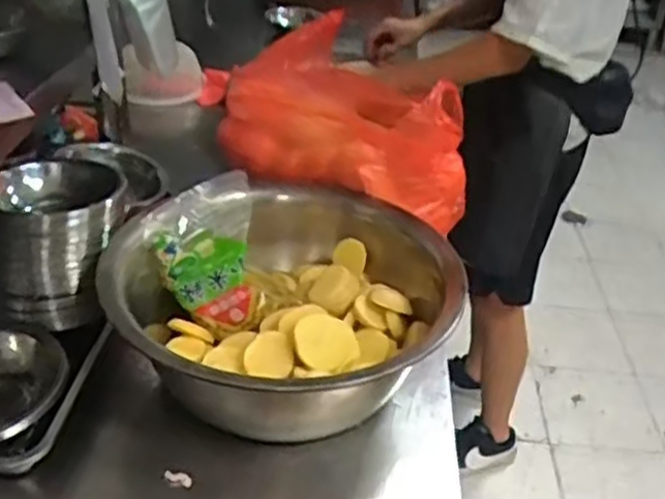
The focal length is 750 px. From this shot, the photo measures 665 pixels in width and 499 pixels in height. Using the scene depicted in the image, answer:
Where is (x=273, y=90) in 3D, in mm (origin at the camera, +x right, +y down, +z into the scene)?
(-83, -224, 1066)

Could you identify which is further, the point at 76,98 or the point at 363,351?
the point at 76,98

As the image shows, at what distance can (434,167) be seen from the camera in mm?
1036

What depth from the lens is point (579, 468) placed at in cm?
181.6

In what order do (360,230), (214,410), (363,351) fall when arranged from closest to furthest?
(214,410) → (363,351) → (360,230)

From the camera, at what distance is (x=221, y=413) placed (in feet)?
2.68

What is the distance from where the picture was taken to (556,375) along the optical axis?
209.1cm

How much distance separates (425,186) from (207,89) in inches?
33.09

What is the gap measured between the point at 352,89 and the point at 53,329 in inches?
21.62

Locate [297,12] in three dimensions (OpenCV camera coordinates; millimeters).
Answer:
(-102, -689, 2202)

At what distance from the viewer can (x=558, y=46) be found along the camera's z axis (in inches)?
47.76

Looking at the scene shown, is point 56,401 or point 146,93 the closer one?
point 56,401

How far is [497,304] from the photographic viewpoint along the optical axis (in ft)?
5.07

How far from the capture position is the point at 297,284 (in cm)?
102.8

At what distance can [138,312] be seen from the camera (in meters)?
0.95

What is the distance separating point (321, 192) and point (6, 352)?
0.44 metres

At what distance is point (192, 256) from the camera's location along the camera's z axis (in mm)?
960

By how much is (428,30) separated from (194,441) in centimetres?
123.9

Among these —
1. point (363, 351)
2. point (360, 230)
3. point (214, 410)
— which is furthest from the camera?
point (360, 230)

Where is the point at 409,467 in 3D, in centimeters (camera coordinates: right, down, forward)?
(8.4, 23.8, 82.2)

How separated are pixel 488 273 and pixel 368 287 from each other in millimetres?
682
